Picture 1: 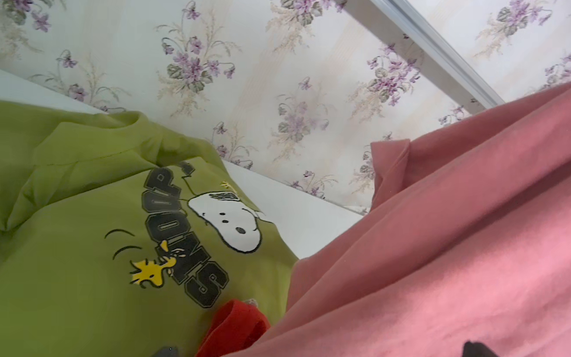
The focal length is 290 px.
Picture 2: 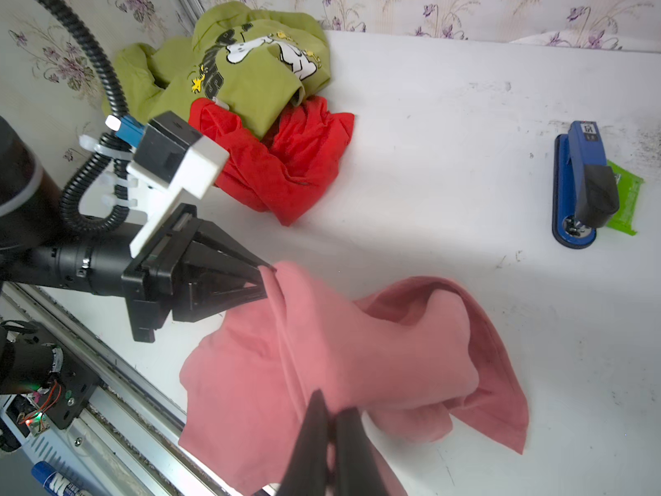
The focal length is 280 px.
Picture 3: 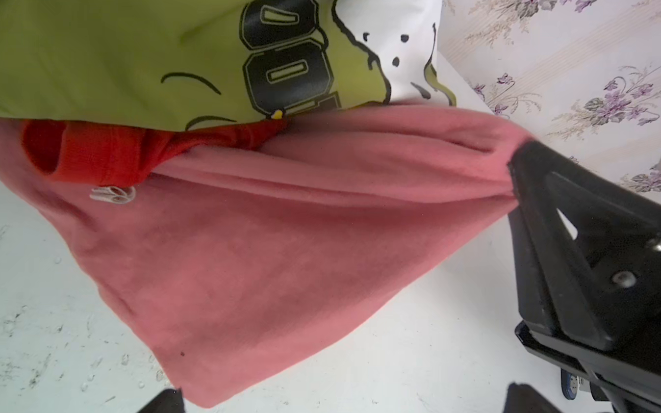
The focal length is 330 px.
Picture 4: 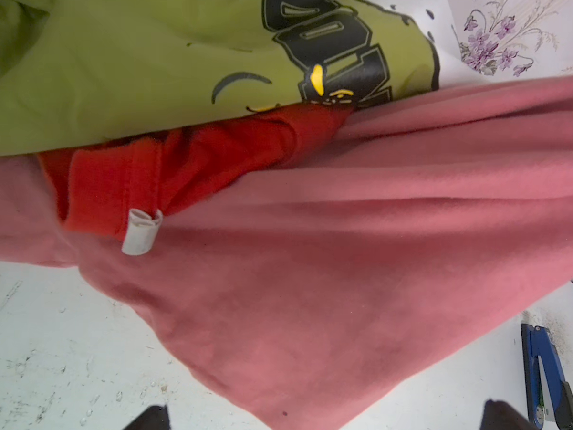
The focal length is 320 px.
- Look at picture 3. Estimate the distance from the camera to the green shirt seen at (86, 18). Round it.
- I'd estimate 6 inches.
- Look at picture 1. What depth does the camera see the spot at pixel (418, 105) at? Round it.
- 24 inches.
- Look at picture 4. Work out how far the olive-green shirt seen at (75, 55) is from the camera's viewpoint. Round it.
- Roughly 6 inches from the viewpoint.
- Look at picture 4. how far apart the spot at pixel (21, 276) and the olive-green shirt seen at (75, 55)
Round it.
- roughly 5 inches
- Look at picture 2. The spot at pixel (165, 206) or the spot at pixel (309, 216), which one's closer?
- It looks like the spot at pixel (165, 206) is nearer.
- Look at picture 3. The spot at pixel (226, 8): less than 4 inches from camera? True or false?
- False
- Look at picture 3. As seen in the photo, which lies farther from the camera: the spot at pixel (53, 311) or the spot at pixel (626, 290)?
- Farther: the spot at pixel (53, 311)
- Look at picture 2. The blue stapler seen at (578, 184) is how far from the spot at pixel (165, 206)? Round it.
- Best guess: 16 inches.
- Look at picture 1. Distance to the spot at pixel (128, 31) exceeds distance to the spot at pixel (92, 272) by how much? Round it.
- 8 inches behind.
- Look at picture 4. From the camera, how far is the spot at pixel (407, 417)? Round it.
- Around 13 inches.
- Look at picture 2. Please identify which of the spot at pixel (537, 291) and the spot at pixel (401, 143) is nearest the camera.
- Looks like the spot at pixel (537, 291).
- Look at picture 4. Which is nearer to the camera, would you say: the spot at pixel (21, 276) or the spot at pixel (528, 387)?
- The spot at pixel (21, 276), it seems.
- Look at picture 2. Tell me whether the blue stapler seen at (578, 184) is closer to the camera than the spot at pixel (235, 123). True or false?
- True
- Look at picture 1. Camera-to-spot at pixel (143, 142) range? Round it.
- I'd say 15 inches.
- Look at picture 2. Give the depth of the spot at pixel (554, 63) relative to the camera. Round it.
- The spot at pixel (554, 63) sits about 17 inches away.
